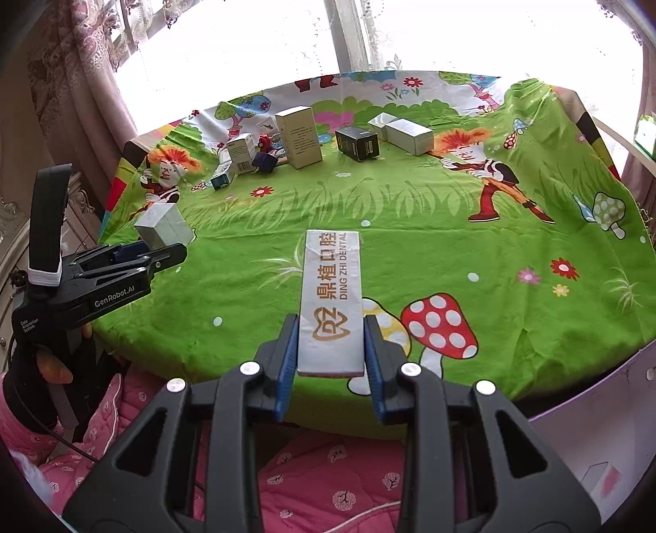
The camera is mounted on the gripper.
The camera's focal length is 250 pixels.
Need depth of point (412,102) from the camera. 45.1cm.
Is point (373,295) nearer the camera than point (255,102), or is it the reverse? Point (373,295).
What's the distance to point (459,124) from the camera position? 39.1cm.
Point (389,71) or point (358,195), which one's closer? Point (358,195).
